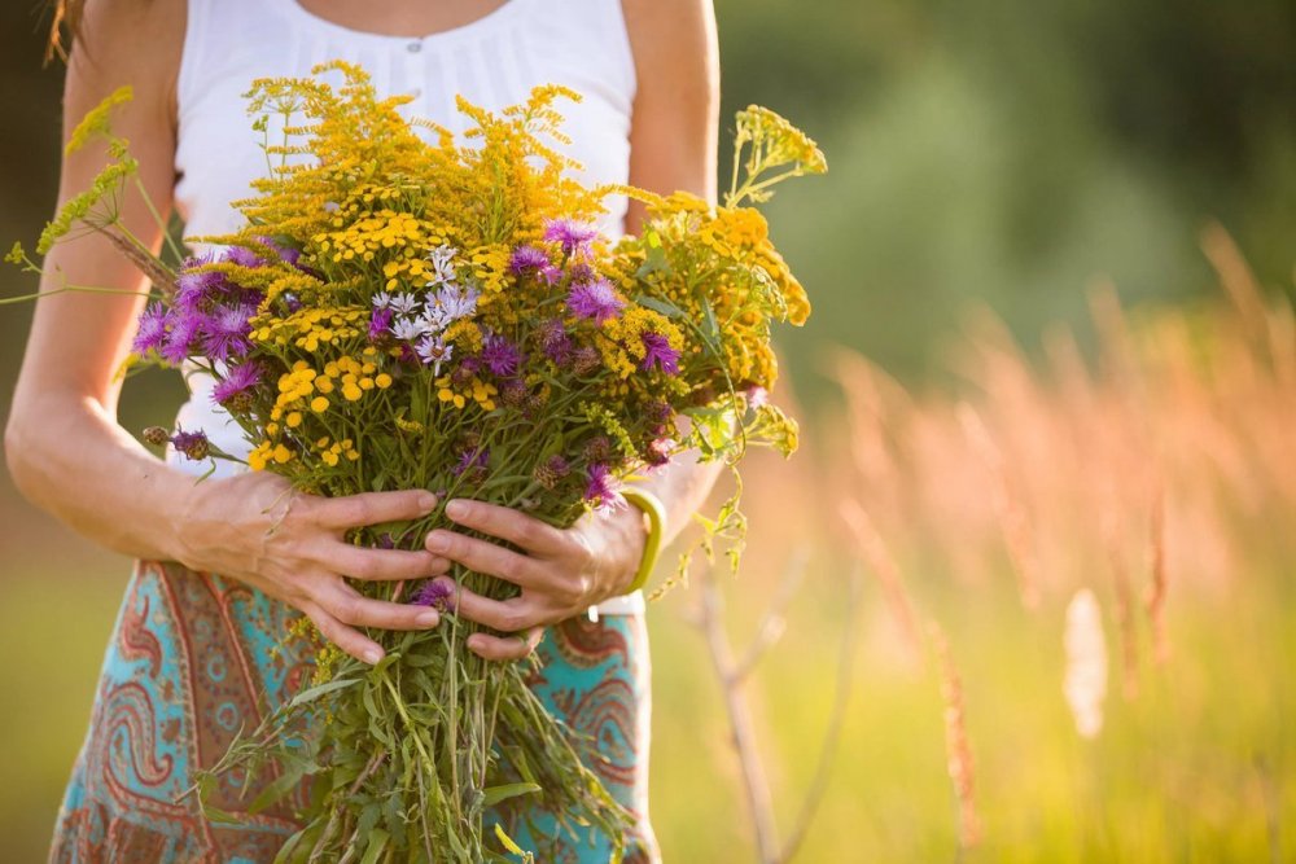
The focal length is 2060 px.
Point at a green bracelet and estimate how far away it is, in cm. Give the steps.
Position in the image: (653, 531)
Edge pixels: (642, 587), (647, 490)
Size in pixels = √((647 - 642)² + (587 - 490)²) = 97 px
Real size ≈ 6.3 cm
Distance from the camera = focal length · real size / size in pixels = 2060 · 6.3 / 97 = 133.8 cm
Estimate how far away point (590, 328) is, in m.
1.17
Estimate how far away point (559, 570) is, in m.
1.24
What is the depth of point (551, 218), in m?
1.22
